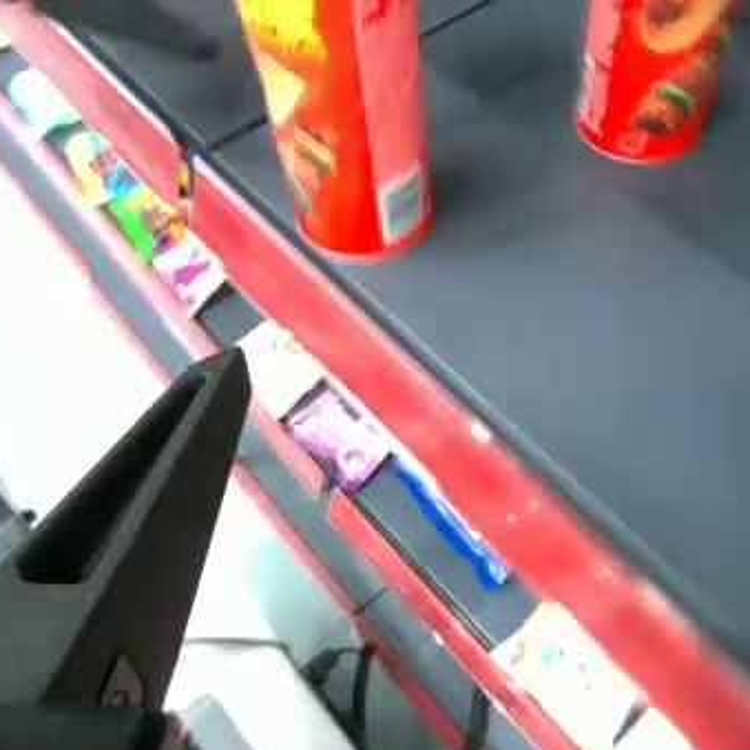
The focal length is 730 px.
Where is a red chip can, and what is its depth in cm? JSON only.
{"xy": [655, 40], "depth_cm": 31.9}
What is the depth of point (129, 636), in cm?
8.4
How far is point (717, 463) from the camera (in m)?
0.28
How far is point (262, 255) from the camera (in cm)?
35.8
